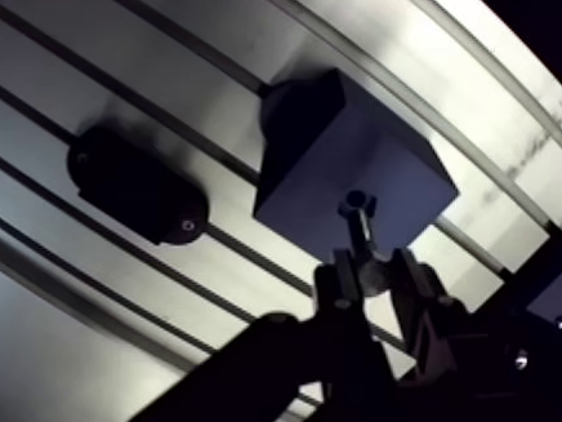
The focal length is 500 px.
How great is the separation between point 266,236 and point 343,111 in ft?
0.451

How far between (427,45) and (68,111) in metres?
0.225

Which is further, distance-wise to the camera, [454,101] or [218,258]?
[218,258]

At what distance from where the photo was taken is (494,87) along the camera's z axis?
274mm

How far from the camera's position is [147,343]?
389 millimetres

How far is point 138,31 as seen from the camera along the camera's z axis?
0.269 metres

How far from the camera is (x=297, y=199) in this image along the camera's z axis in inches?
9.47

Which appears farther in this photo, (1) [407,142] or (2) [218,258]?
(2) [218,258]

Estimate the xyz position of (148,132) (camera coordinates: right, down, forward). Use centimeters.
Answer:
(-8.3, -5.0, 30.1)

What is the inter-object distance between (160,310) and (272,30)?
0.740 feet

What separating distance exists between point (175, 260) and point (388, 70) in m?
0.194

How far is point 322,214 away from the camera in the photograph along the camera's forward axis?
244 millimetres

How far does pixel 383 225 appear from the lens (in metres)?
0.245

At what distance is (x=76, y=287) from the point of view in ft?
1.209

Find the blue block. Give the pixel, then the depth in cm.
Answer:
(315,154), 22.8 cm

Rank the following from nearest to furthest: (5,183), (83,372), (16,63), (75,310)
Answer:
(16,63)
(5,183)
(75,310)
(83,372)

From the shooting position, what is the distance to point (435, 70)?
0.272 meters

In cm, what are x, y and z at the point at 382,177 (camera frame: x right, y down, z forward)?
(4.8, -1.6, 23.2)
